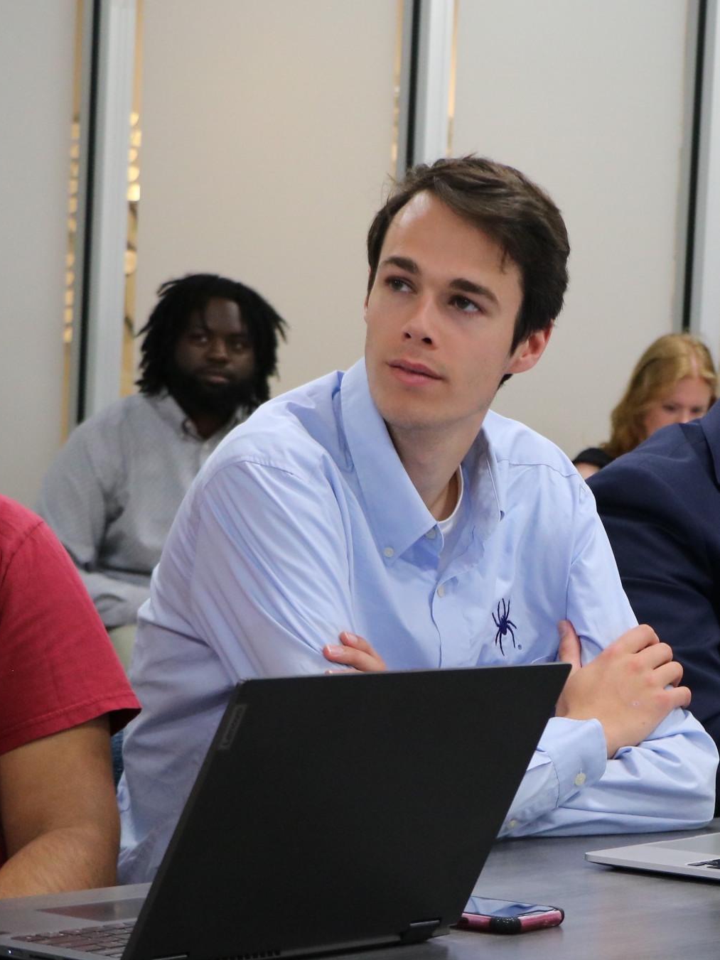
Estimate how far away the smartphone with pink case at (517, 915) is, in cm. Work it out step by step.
Opposite edges: (462, 911), (560, 924)
Real size ≈ 7.3 cm
Size in the image = √((560 - 462)² + (924 - 911)²) = 99 px
Focal length ≈ 3790 px
Depth = focal length · real size / size in the image = 3790 · 7.3 / 99 = 279.5 cm
